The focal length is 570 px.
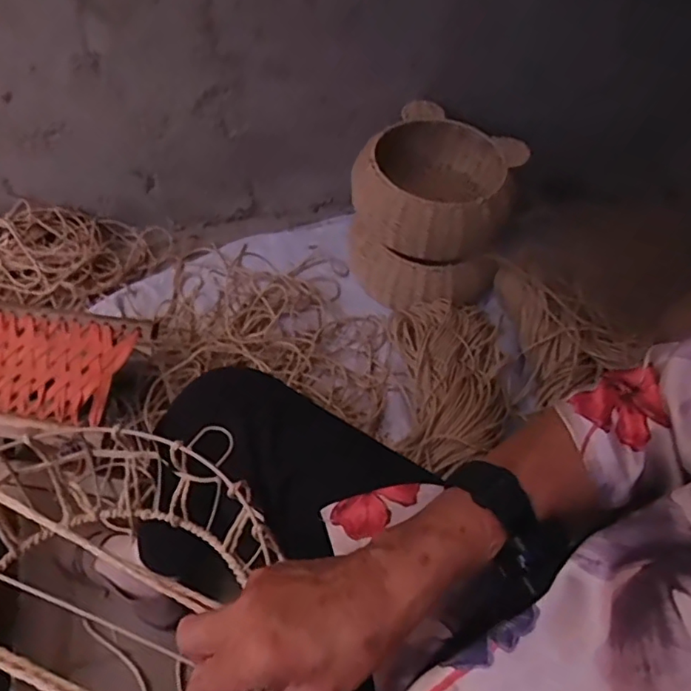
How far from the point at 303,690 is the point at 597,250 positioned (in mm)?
1215

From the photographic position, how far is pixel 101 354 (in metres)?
0.849

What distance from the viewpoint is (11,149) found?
1085 millimetres

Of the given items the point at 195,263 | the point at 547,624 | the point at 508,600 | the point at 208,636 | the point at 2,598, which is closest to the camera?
the point at 547,624

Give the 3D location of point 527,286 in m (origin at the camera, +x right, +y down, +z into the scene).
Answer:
(0.359, -0.116, 1.115)

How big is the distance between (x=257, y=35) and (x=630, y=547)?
102.1 centimetres

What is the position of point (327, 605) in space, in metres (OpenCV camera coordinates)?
(-0.010, 0.137, 0.298)

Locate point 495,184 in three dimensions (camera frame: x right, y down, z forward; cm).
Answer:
(33.6, -36.1, 127.3)

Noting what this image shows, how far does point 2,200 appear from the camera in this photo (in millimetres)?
1142

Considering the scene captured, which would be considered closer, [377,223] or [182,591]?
[182,591]

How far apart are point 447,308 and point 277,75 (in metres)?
0.558

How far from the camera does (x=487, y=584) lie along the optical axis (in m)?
0.357

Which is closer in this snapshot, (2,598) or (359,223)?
(2,598)

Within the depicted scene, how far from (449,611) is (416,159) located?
113.1 cm

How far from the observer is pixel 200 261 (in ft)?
4.036

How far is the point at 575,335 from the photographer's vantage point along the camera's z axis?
3.289ft

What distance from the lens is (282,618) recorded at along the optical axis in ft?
0.965

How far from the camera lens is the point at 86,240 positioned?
1.200m

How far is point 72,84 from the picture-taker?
1.019 m

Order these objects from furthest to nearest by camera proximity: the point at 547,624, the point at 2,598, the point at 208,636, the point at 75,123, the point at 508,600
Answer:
the point at 75,123
the point at 2,598
the point at 508,600
the point at 208,636
the point at 547,624

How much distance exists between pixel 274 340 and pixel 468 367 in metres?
0.369

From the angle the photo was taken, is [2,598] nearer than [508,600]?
No

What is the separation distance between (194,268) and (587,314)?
2.670 ft
